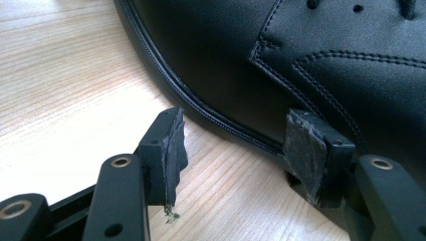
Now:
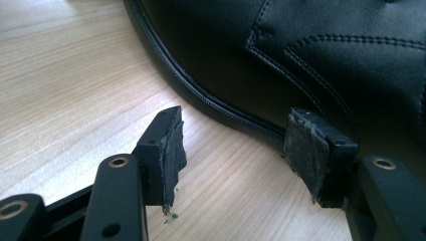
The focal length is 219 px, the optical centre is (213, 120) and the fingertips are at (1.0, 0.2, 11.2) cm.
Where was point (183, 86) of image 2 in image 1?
[177, 96]
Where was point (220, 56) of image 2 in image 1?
[220, 67]
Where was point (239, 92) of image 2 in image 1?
[239, 106]
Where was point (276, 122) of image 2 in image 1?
[277, 138]
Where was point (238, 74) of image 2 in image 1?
[239, 87]
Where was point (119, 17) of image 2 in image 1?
[108, 15]
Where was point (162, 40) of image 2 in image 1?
[155, 45]
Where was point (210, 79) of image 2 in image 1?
[208, 90]
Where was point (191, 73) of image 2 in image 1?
[186, 82]
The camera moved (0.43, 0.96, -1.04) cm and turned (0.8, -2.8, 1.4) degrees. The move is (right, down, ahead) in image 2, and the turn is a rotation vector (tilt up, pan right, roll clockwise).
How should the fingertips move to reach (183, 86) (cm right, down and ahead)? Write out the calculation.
Same point in image 1: (177, 96)
Lens distortion: small
With the camera's turn undone = (177, 96) rotated by (-0.8, 2.8, -1.4) degrees = (187, 100)
Disparity in y = 100 - 86 = 14 px
Pixels from centre = 100 - 120 = -20 px
Depth = (focal length * move down - pixels from centre * move ahead) / disparity = (219 * 0.96 - (-20) * (-1.04)) / 14 = (210.24 - 20.8) / 14 = 189.44 / 14 = 13.5 cm
Right of the camera = (x - centre x) * depth / focal length = (183 - 213) * 13.5 / 219 = -1.8 cm
Down from the camera = (y - centre y) * depth / focal length = (86 - 120) * 13.5 / 219 = -2.1 cm
Offset = (right, down, depth) - fingertips = (-1.8, -2.1, 13.5) - (1.0, 0.2, 11.2) = (-2.8, -2.3, 2.3) cm
Is that point where the fingertips would close? no
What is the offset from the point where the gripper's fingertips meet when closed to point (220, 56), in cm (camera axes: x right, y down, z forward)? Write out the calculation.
Same point in image 1: (220, 67)
Lens distortion: small
With the camera's turn undone = (220, 67) rotated by (-0.8, 2.8, -1.4) degrees = (229, 70)
Disparity in y = 70 - 56 = 14 px
Pixels from centre = 70 - 120 = -50 px
Depth = (focal length * move down - pixels from centre * move ahead) / disparity = (219 * 0.96 - (-50) * (-1.04)) / 14 = (210.24 - 52) / 14 = 158.24 / 14 = 11.3 cm
Right of the camera = (x - centre x) * depth / focal length = (220 - 213) * 11.3 / 219 = 0.4 cm
Down from the camera = (y - centre y) * depth / focal length = (56 - 120) * 11.3 / 219 = -3.3 cm
Offset = (right, down, depth) - fingertips = (0.4, -3.3, 11.3) - (1.0, 0.2, 11.2) = (-0.6, -3.5, 0.1) cm
Is that point where the fingertips would close? no
